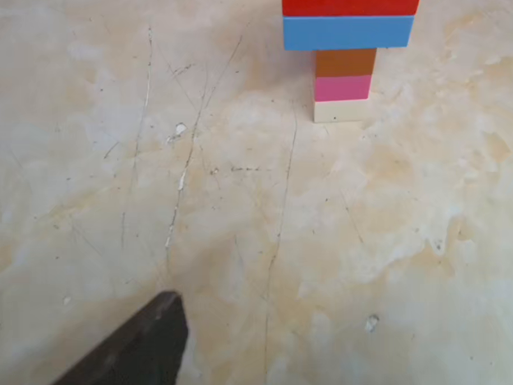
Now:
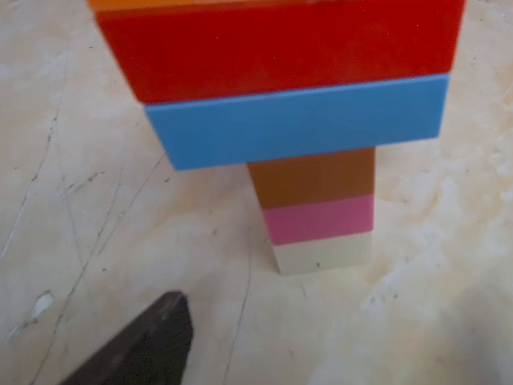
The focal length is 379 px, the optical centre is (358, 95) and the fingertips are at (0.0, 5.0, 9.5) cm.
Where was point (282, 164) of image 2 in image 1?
[332, 52]
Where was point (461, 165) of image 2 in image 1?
[415, 77]
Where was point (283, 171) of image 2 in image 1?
[332, 57]
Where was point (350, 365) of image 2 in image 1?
[352, 161]
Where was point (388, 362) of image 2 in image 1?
[371, 161]
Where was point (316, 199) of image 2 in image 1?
[344, 75]
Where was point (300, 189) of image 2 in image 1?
[338, 68]
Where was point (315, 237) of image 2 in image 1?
[339, 98]
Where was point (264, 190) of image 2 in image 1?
[319, 67]
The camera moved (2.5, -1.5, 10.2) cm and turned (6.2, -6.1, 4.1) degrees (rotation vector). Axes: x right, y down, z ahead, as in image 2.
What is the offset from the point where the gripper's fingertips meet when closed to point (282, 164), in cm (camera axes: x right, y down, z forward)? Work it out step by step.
In image 1: (332, 52)
Lens distortion: small
With the camera's turn undone = (332, 52) rotated by (-6.2, 6.1, -4.1) degrees = (371, 94)
Parallax in x = 371 - 282 = 89 px
Pixels from centre = 371 - 358 = 13 px
Depth = (focal length · move right - pixels from centre · move ahead) / parallax = (379 · 2.5 - 13 · 10.2) / 89 = (947.5 - 132.6) / 89 = 814.9 / 89 = 9.2 cm
Right of the camera ≈ -1.8 cm
Down from the camera ≈ 1.5 cm
Offset = (right, down, depth) - fingertips = (-1.8, 1.5, 9.2) - (0.0, 5.0, 9.5) = (-1.8, -3.5, -0.3) cm
Would closing now pinch that exact spot? no
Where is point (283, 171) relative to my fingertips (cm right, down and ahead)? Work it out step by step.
In image 1: (332, 57)
Lens distortion: small
With the camera's turn undone = (332, 57) rotated by (-6.2, 6.1, -4.1) degrees = (371, 99)
Parallax in x = 371 - 283 = 88 px
Pixels from centre = 371 - 358 = 13 px
Depth = (focal length · move right - pixels from centre · move ahead) / parallax = (379 · 2.5 - 13 · 10.2) / 88 = (947.5 - 132.6) / 88 = 814.9 / 88 = 9.3 cm
Right of the camera ≈ -1.8 cm
Down from the camera ≈ 1.7 cm
Offset = (right, down, depth) - fingertips = (-1.8, 1.7, 9.3) - (0.0, 5.0, 9.5) = (-1.8, -3.3, -0.2) cm
Would closing now pinch that exact spot? no
